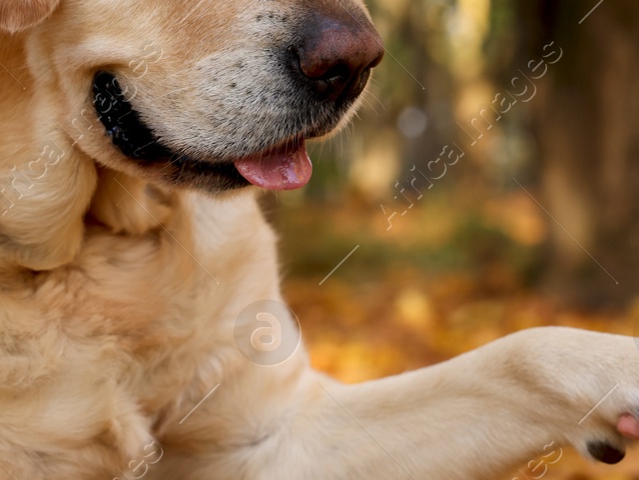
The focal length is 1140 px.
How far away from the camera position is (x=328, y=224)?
1174cm

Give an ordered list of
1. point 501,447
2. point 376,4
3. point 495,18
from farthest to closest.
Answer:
point 376,4 → point 495,18 → point 501,447

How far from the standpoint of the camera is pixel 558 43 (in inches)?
275

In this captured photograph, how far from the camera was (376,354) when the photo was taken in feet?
19.1

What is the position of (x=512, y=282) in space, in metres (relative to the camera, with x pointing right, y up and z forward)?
(1.37, -0.31, 8.09)

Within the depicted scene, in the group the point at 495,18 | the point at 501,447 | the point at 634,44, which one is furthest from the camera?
the point at 495,18

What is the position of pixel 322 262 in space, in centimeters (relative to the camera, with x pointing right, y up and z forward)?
(4, -19, 1033)

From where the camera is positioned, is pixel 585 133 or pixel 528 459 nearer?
pixel 528 459

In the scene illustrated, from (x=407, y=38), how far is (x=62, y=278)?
1941 centimetres

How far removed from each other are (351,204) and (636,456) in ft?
41.0

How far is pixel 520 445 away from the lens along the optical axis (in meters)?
2.10

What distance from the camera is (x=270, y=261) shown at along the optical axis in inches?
94.7

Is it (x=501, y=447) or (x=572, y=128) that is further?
(x=572, y=128)

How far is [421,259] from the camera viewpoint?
1034 centimetres

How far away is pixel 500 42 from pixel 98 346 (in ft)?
41.8

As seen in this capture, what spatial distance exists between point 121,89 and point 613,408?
1.08 meters

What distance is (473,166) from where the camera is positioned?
1864 centimetres

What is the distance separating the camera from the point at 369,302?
877 centimetres

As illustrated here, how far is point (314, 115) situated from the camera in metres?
2.15

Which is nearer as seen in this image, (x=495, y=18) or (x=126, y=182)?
(x=126, y=182)

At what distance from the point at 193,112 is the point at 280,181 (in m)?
0.21

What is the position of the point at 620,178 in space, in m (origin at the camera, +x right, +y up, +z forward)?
(1.84, 0.37, 6.87)

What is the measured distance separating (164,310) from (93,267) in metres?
0.16
